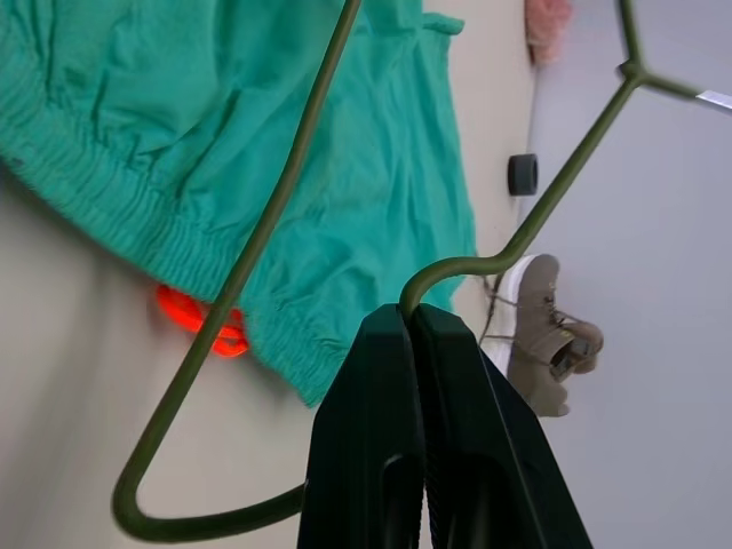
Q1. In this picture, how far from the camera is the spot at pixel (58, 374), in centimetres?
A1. 13.3 centimetres.

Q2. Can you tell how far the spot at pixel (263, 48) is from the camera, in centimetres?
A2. 18.0 centimetres.

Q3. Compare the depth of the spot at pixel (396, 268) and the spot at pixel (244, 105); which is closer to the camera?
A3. The spot at pixel (244, 105).

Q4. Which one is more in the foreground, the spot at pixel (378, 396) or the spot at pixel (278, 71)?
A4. The spot at pixel (378, 396).

